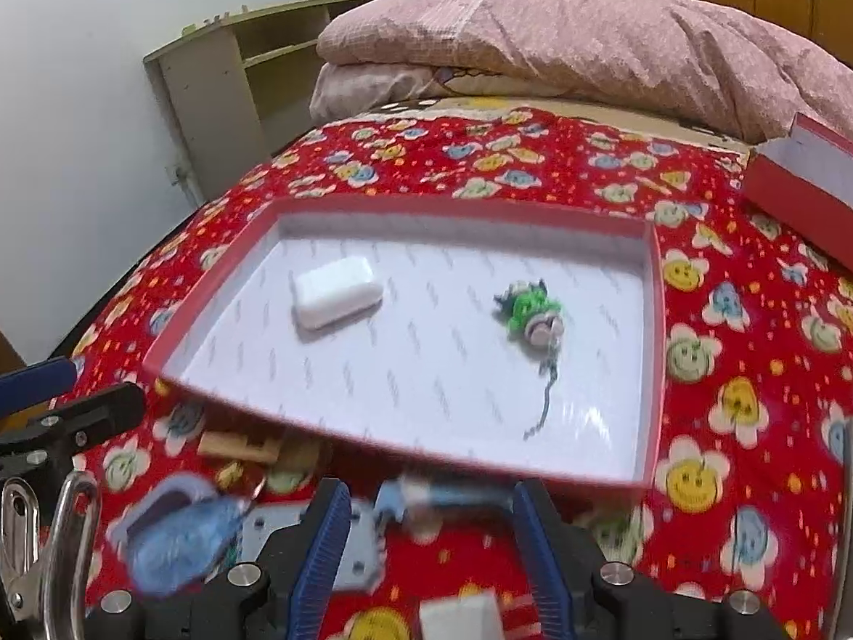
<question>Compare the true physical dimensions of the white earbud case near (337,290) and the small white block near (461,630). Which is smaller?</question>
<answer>small white block</answer>
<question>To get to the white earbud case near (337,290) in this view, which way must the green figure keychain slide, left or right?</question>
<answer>left</answer>
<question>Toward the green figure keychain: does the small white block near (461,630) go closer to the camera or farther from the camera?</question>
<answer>farther</answer>
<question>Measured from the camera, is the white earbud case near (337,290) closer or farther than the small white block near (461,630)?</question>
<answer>farther</answer>
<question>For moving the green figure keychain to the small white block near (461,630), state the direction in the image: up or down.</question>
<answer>down</answer>
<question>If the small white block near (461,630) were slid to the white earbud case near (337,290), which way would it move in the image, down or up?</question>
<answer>up</answer>
